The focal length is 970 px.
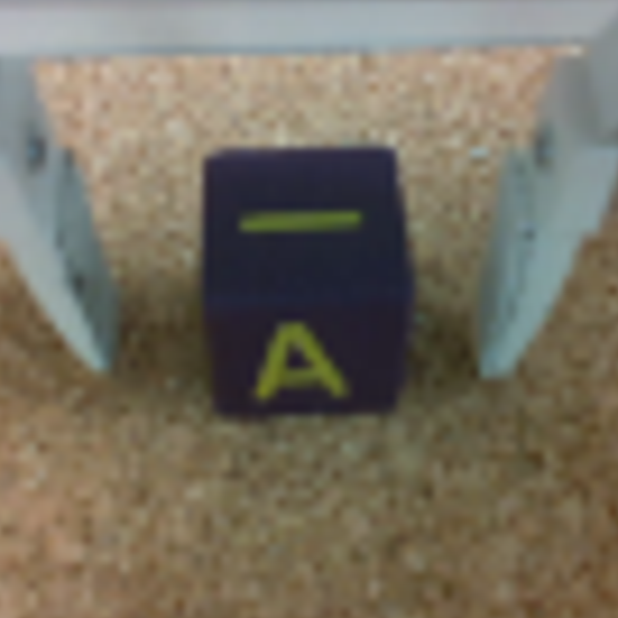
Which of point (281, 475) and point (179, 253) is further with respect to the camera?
point (179, 253)

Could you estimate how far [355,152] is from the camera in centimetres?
17.3

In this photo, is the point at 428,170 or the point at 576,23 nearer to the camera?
the point at 428,170

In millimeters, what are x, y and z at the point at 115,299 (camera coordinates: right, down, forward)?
(-38, -2, 192)

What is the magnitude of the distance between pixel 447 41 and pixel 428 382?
4.03 inches

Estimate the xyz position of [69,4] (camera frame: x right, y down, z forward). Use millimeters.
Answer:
(-57, -73, 234)

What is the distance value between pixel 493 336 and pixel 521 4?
0.10 m

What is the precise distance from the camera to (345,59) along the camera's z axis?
0.24m

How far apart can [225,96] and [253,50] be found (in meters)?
0.02

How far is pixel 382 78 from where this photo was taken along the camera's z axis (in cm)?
24.0

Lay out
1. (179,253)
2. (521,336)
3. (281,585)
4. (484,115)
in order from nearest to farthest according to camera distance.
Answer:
(281,585)
(521,336)
(179,253)
(484,115)

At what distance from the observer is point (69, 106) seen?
234 millimetres

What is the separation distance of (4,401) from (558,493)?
10.4 centimetres

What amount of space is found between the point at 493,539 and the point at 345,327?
4.6 centimetres

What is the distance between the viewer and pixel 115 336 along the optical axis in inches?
7.45

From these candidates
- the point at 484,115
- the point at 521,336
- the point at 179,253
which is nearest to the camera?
the point at 521,336

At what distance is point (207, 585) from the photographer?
163 millimetres

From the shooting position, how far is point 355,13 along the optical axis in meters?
0.24

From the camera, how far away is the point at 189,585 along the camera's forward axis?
163 mm

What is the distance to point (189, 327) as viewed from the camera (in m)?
0.20

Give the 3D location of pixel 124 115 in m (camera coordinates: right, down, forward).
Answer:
(-0.044, -0.046, 0.232)

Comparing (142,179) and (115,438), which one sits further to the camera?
(142,179)
